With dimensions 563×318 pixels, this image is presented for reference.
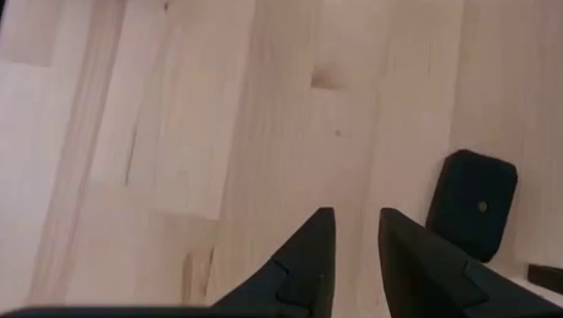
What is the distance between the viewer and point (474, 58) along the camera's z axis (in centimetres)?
25.1

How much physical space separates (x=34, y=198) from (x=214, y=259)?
0.441ft

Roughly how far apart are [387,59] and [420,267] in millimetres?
213

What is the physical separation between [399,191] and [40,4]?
294 millimetres

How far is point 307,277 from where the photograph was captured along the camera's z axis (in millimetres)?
66

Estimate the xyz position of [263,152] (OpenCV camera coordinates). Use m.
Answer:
(-0.011, -0.004, 0.265)

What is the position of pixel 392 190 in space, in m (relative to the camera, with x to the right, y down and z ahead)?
(0.073, 0.020, 0.249)

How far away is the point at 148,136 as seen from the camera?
0.917ft

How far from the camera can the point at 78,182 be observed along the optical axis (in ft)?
0.93

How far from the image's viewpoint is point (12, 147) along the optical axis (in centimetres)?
29.5

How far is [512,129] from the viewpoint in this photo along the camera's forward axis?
0.24 m

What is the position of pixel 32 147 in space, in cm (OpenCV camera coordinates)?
(-17.4, -0.8, 29.3)

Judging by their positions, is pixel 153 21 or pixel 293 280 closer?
pixel 293 280

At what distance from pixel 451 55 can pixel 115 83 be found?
234 mm

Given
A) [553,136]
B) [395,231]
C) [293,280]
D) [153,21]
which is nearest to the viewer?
[293,280]

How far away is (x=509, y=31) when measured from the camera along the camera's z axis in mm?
250

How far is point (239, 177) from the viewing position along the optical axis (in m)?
0.27

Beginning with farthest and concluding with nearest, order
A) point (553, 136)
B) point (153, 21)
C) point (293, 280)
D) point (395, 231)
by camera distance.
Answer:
point (153, 21)
point (553, 136)
point (395, 231)
point (293, 280)

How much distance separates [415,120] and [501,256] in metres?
0.10

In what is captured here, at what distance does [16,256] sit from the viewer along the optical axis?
0.28 metres

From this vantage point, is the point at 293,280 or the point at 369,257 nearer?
the point at 293,280

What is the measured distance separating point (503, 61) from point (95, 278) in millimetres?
309
